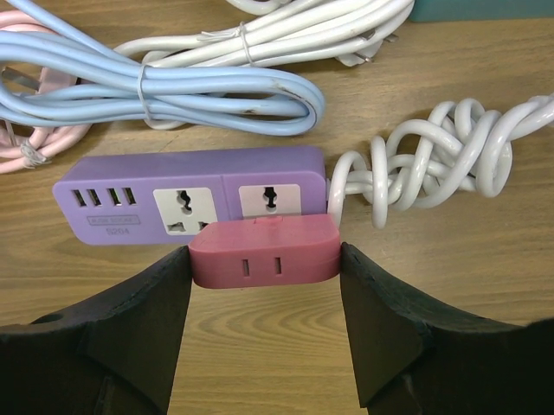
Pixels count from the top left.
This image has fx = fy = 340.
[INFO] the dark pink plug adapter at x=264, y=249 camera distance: 5 inches
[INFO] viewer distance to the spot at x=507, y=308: 9 inches
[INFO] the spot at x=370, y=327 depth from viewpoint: 4 inches
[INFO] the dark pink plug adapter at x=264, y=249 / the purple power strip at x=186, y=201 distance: 3 inches
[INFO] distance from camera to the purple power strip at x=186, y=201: 8 inches
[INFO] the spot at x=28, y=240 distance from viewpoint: 10 inches
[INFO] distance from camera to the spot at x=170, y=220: 8 inches
